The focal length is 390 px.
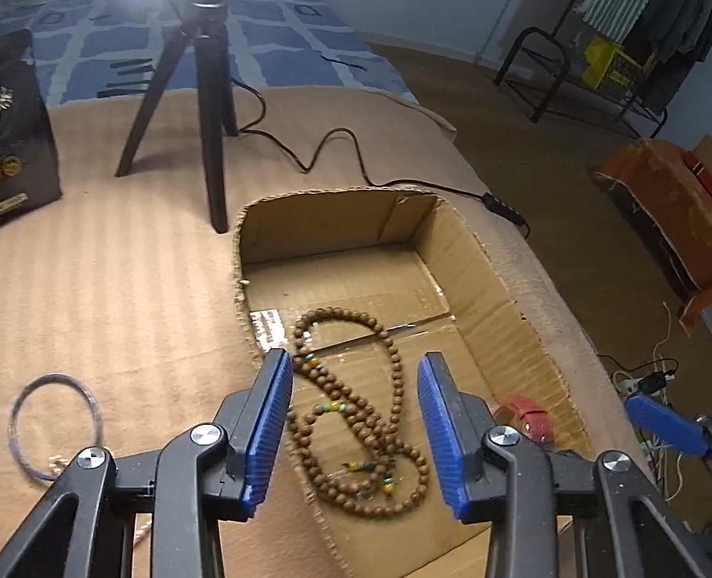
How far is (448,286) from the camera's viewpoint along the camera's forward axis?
31.5 centimetres

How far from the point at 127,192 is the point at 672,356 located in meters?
1.396

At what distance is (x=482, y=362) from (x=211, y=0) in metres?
0.335

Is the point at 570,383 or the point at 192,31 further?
the point at 570,383

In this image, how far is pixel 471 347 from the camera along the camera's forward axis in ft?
0.986

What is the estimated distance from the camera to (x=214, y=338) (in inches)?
9.91

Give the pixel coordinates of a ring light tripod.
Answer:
[206,91]

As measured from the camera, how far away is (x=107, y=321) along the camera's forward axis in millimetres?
231

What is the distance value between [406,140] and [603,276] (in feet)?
2.982

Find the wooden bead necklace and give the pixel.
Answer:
(358,420)

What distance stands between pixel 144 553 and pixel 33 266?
0.223 m

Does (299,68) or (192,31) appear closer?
(192,31)

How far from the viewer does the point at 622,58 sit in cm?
141.2

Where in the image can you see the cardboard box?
(503, 281)

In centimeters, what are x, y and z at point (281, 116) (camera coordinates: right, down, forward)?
(-8.6, -19.9, 41.4)

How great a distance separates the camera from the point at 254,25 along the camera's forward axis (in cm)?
60.4

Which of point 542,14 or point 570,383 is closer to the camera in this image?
point 570,383

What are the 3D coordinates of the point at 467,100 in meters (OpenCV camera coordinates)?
(0.464, -0.771, 1.437)

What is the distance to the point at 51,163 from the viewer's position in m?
0.236

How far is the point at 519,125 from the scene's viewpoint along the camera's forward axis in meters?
1.462
